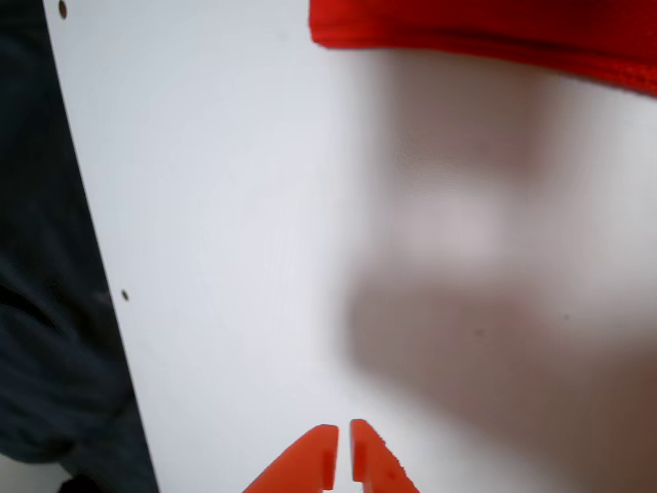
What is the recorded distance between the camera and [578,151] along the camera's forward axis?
3.04 inches

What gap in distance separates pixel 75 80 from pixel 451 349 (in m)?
0.209

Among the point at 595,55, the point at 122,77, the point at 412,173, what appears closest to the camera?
the point at 595,55

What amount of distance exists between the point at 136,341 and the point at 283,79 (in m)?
0.208

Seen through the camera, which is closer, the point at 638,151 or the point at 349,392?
the point at 638,151

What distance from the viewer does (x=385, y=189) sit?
0.105 meters

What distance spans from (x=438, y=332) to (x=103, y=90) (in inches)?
7.03

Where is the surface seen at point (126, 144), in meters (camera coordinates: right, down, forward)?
(-0.094, -0.051, 0.169)

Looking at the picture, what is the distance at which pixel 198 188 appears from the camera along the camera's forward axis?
0.151 m

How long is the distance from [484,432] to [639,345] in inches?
2.09

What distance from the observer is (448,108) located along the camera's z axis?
8.9 centimetres

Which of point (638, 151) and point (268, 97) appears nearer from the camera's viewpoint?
point (638, 151)

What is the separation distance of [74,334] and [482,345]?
38.6 cm

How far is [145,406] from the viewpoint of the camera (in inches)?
10.75

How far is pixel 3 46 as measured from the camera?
0.232 meters

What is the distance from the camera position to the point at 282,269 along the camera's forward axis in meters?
0.140

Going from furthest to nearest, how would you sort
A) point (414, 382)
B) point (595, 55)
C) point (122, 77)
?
point (122, 77) > point (414, 382) > point (595, 55)

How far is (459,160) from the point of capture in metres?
0.091

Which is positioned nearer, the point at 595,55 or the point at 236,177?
the point at 595,55

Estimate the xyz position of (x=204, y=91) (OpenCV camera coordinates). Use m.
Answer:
(-0.044, -0.058, 0.130)

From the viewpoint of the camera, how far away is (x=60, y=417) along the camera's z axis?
17.16 inches

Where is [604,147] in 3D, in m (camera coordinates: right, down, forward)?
(0.058, -0.022, 0.075)

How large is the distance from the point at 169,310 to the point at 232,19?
0.149 meters
